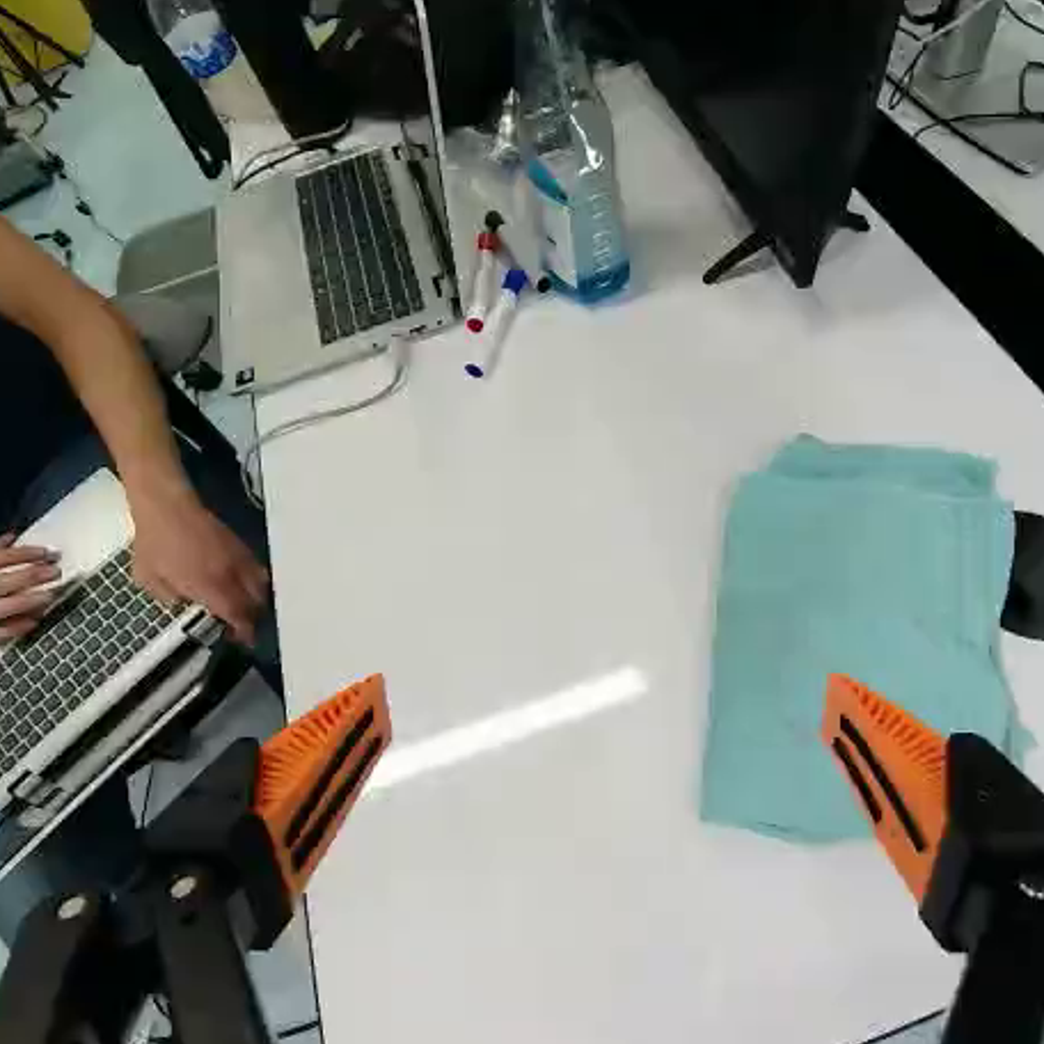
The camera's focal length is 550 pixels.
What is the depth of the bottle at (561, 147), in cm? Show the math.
Physical span ≈ 6.4 cm
Endpoints: (526, 152), (612, 141)
Span in the image = √((612 − 526)² + (152 − 141)²) = 87 px
Depth = focal length × physical span / span in the image = 550 × 6.4 / 87 = 40.5 cm
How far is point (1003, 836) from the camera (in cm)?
10.0
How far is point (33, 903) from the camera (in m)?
0.52
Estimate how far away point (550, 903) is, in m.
0.31
